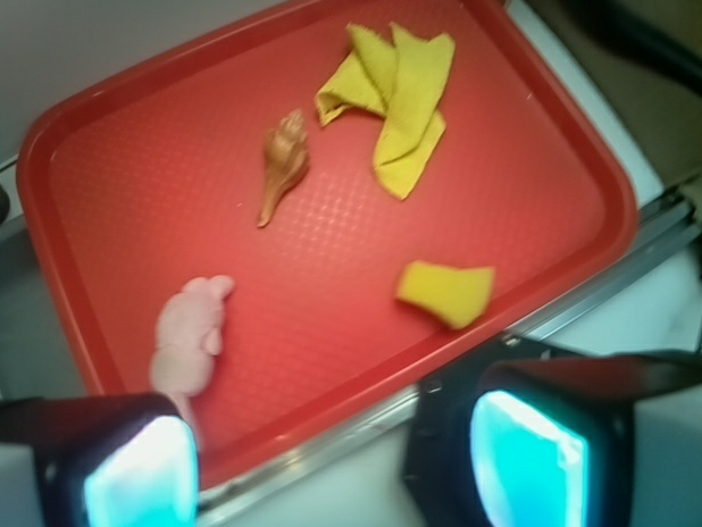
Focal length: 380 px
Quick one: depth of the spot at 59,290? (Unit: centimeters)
Around 24.4 cm.
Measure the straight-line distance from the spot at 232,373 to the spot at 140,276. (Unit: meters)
Around 0.099 m.
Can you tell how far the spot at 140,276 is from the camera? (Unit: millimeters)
Around 265 mm.
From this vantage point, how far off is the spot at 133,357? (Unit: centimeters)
Around 25.3 cm.
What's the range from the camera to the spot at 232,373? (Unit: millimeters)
Around 256 mm.
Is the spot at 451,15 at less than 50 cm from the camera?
Yes.
